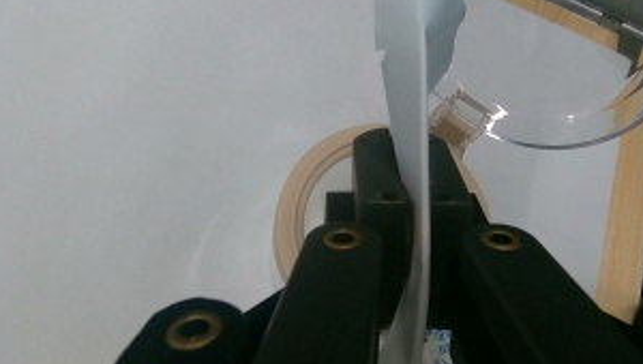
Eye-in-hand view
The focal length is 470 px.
<question>Measure the straight-line distance from the tape roll near [298, 198] to pixel [329, 277]. Measure in centimetres. Just the number.</question>
<answer>10.0</answer>
<question>Seen from the camera, which is farther off, the tape roll near [298, 198] or pixel [144, 187]?</question>
<answer>pixel [144, 187]</answer>
<question>Distance of pixel [131, 103] from camera < 70 cm?</question>
<answer>yep</answer>
<question>I need the actual distance from pixel [485, 341] to pixel [148, 16], not the on-screen one. Measure in centimetres. Just the number.</question>
<answer>28.2</answer>
<question>Camera-to-pixel [579, 262] range, in centimetres? Just the number.</question>
<answer>27.8</answer>
<question>Need depth of pixel [148, 16] from the camera. Measure in centimetres. Just the number.</question>
<answer>28.7</answer>
<question>Calculate the distance from pixel [131, 103] to pixel [144, 187]. Measure in centimetres. Just the number.</question>
<answer>5.0</answer>
